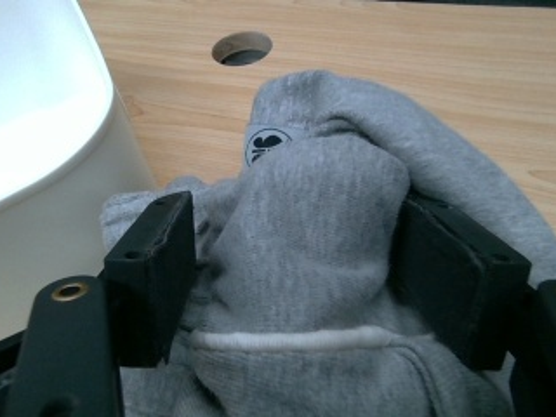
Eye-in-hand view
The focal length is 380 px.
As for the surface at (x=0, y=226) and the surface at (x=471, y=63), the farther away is the surface at (x=471, y=63).
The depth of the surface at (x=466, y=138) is 0.230m.
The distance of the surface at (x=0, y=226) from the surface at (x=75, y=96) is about 0.201m.
